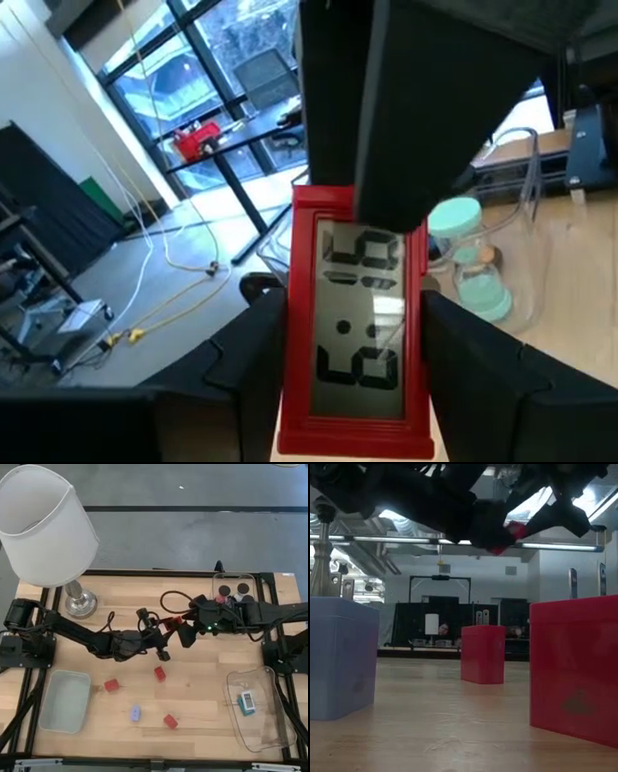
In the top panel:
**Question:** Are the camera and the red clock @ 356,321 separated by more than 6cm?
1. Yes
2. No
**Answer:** 1.

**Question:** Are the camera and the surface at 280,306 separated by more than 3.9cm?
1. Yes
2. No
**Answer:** 1.

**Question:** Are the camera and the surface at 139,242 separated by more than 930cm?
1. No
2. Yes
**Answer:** 1.

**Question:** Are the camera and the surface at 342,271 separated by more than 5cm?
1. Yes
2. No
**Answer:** 1.

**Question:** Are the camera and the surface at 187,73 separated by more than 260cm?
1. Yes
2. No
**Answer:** 1.

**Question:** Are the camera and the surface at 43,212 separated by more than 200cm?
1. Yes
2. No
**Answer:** 1.

